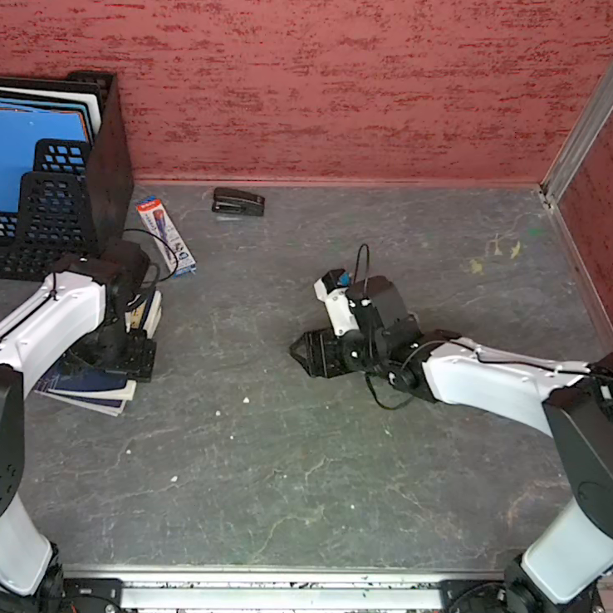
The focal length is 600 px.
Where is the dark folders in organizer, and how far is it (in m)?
(5, 90), 0.926 m
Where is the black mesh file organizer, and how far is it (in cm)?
(79, 193), 88.2 cm
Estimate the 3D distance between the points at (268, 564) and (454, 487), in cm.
28.8
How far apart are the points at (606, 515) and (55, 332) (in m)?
0.499
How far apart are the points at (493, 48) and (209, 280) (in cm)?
63.1
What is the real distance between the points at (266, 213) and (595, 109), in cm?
63.2
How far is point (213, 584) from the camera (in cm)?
78.7
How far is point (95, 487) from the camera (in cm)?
85.5
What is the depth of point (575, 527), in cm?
56.0
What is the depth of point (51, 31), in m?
1.000
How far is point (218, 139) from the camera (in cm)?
117.6
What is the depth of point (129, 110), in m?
1.125
